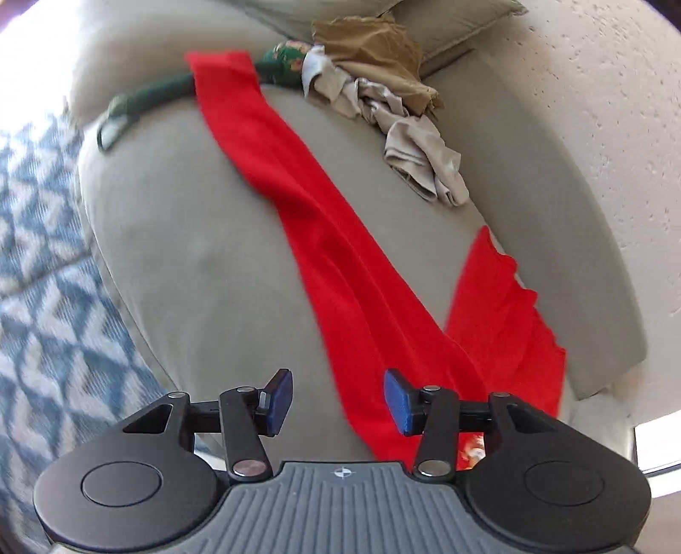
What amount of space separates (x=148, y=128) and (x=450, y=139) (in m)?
0.586

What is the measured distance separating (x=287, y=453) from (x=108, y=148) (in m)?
0.258

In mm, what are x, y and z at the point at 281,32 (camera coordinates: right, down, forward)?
(-100, -414, 356)

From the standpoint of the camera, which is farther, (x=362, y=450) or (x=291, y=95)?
(x=291, y=95)

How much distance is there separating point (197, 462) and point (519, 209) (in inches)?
26.69

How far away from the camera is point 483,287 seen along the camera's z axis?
0.425m

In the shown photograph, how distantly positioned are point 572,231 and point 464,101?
1.187 feet

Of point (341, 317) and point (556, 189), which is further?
point (556, 189)

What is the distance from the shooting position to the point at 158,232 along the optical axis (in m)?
0.178

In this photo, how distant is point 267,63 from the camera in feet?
0.975

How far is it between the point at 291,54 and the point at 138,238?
32.7cm

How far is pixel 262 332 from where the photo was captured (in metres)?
0.199

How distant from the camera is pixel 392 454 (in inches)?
8.01

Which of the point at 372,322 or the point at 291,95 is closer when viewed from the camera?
the point at 372,322

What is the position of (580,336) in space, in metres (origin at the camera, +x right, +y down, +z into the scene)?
(0.523, 0.087, 0.556)

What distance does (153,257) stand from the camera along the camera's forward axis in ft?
0.569

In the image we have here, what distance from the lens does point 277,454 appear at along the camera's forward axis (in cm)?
17.4

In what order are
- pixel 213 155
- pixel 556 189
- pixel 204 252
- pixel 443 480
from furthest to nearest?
pixel 556 189 > pixel 213 155 > pixel 204 252 > pixel 443 480

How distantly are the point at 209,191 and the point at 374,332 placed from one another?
0.164 meters

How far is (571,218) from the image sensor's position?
0.523 m

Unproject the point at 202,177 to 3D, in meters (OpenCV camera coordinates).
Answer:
(-0.108, -0.091, 0.210)

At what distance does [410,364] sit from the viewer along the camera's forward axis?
251mm

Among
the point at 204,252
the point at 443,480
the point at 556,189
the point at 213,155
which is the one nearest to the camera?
the point at 443,480
